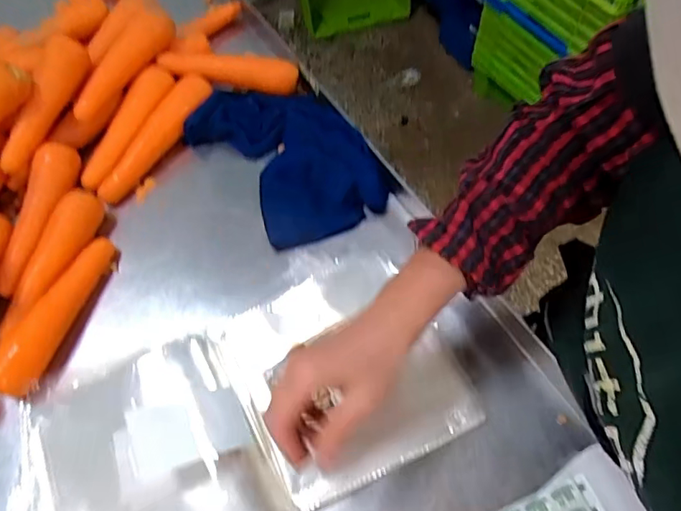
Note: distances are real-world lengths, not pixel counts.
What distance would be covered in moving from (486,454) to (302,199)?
33.6cm

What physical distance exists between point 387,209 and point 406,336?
29.0 cm

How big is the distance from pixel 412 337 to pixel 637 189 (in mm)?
181

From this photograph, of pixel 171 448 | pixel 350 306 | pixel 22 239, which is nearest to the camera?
pixel 171 448

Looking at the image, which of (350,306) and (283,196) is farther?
(283,196)

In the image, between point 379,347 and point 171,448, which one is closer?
point 379,347

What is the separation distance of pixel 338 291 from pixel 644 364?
0.30 metres

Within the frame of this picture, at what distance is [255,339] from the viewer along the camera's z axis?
562mm

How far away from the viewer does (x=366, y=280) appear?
55.4 centimetres

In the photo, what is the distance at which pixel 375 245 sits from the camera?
2.041 feet

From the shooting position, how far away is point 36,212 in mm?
613

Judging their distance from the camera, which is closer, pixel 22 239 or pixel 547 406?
pixel 547 406

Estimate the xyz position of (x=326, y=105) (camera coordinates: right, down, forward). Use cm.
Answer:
(-1.9, -19.5, 68.3)

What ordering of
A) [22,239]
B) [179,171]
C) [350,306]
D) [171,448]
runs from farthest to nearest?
[179,171], [22,239], [350,306], [171,448]

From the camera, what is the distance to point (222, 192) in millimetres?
674

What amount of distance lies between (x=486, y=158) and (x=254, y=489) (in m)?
0.35

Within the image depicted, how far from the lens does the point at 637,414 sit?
0.32 m

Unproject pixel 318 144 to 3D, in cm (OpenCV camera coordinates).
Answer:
(-2.6, -13.2, 62.4)

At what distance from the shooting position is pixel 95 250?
596 millimetres

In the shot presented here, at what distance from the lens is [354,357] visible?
37.1 centimetres

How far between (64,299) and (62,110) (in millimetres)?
283

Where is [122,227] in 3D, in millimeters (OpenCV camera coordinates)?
(-271, -34, 651)

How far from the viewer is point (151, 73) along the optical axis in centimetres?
70.8
